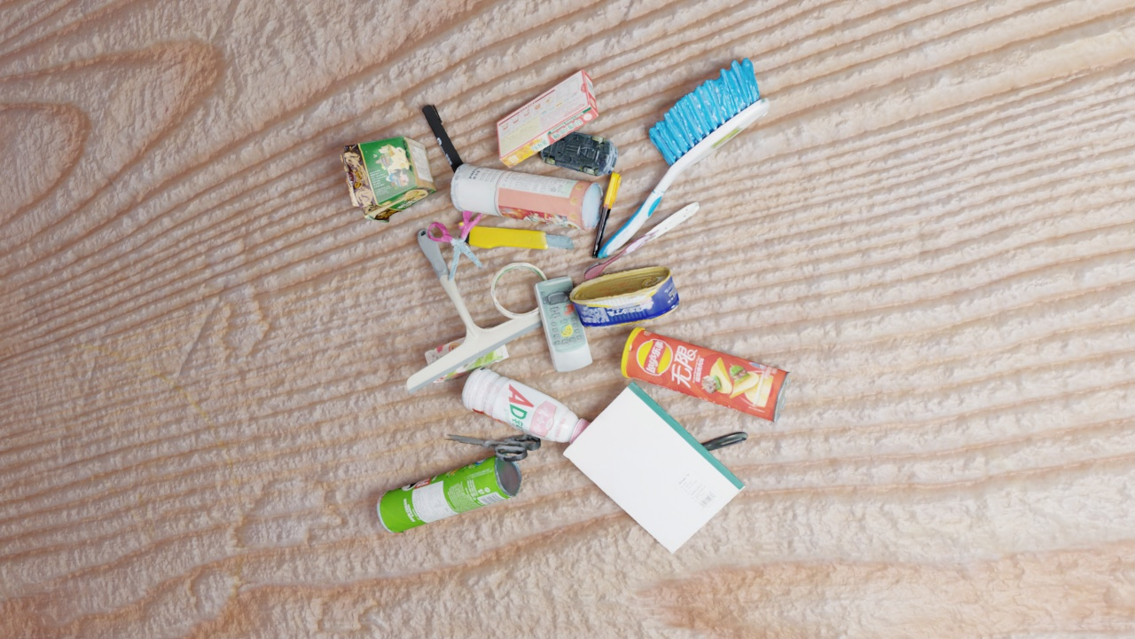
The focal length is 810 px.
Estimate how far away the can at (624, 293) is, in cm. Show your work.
Edge pixels: (574, 307), (676, 287)
Actual size across the view: about 14.1 cm
Size in pixels = sqrt((676 - 574)^2 + (307 - 287)^2) = 104 px
Depth = focal length * actual size / size in pixels = 810 * 14.1 / 104 = 109.8 cm
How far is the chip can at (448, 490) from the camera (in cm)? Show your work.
Edge pixels: (378, 518), (519, 470)
Actual size across the view: about 23.0 cm
Size in pixels = sqrt((519 - 378)^2 + (518 - 470)^2) = 149 px
Depth = focal length * actual size / size in pixels = 810 * 23.0 / 149 = 125.0 cm
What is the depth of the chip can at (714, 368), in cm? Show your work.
Edge pixels: (623, 349), (784, 398)
Actual size across the view: about 22.2 cm
Size in pixels = sqrt((784 - 623)^2 + (398 - 349)^2) = 168 px
Depth = focal length * actual size / size in pixels = 810 * 22.2 / 168 = 107.0 cm
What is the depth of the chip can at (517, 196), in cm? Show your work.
Edge pixels: (451, 184), (599, 208)
Actual size across the view: about 21.7 cm
Size in pixels = sqrt((599 - 451)^2 + (208 - 184)^2) = 150 px
Depth = focal length * actual size / size in pixels = 810 * 21.7 / 150 = 117.2 cm
